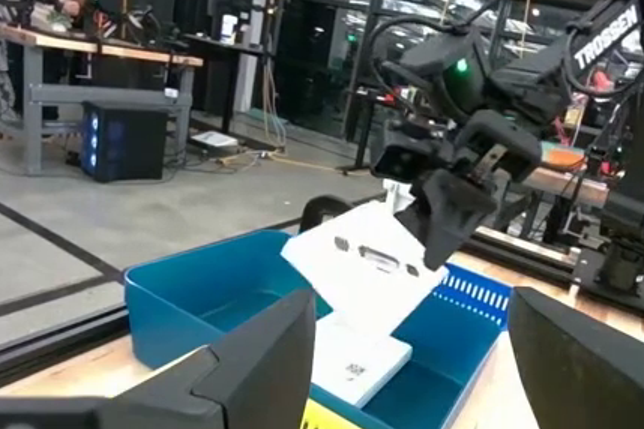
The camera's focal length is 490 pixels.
If the photo were rotated a quarter turn counterclockwise, would the blue plastic bin at 197,290 end up nearer the bottom or top?
(a) bottom
(b) top
=> (a)
Mirror this picture across its horizontal midline: is the blue plastic bin at 197,290 now left or right of centre?
(a) right
(b) left
=> (b)
